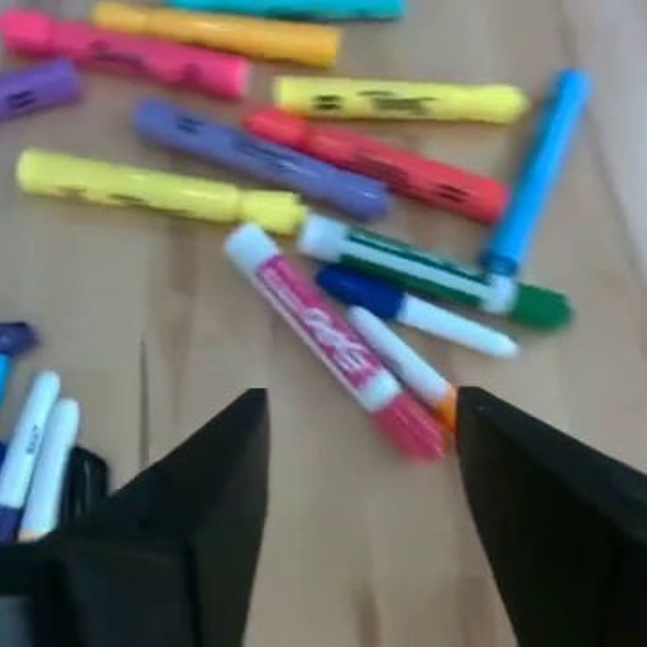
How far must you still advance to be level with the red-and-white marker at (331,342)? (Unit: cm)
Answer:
11.9 centimetres
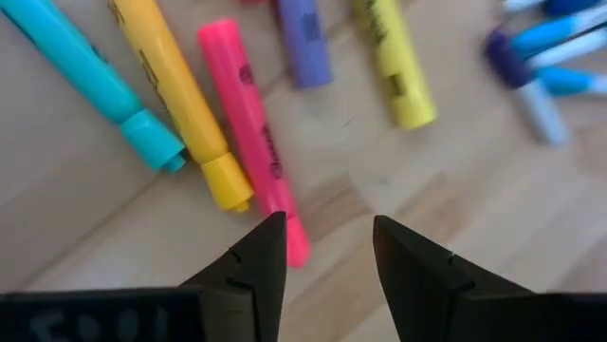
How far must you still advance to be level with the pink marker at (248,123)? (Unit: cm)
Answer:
4.0 centimetres
